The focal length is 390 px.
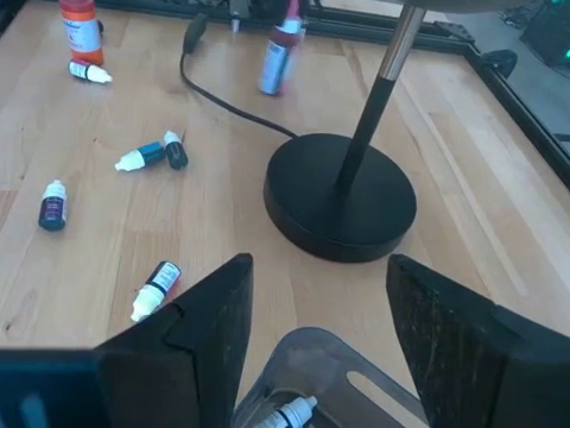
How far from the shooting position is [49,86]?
1.410 ft

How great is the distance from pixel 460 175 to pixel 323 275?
23.8cm

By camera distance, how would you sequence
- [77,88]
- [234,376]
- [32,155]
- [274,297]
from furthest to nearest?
[77,88] → [32,155] → [274,297] → [234,376]

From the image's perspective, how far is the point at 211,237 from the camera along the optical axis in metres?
0.34

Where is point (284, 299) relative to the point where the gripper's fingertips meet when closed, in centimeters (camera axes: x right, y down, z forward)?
(-1.1, 5.0, 20.5)

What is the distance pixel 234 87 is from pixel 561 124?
247.9cm

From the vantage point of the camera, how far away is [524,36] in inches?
117.97

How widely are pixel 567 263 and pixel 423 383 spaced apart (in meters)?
0.41

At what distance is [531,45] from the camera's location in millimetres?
2943

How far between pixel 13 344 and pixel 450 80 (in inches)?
25.53

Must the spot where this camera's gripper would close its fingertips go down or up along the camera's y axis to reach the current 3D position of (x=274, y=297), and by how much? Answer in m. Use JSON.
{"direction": "down", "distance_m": 0.049}

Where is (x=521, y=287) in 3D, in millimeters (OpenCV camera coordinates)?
(225, 69, 367)

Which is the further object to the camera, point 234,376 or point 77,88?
point 77,88

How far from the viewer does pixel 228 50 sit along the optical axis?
1.802 feet

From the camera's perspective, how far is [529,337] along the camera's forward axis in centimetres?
6.1

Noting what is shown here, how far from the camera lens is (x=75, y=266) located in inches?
11.73

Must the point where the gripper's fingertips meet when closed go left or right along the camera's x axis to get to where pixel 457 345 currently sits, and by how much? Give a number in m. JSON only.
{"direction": "right", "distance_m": 0.020}

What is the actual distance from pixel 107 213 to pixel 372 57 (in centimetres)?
47.6

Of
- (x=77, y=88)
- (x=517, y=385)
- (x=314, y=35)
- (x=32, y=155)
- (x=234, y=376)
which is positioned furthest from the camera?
(x=314, y=35)

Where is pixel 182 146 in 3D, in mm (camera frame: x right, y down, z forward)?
(-102, -67, 386)

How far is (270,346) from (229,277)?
0.703 feet

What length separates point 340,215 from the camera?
13.80 inches

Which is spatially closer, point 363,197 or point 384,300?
point 384,300

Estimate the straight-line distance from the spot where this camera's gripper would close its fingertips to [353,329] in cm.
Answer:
21.6

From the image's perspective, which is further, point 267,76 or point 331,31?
point 331,31

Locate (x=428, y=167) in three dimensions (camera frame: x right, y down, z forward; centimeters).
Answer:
(17.0, -5.6, 46.2)

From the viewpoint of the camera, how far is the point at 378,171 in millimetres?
397
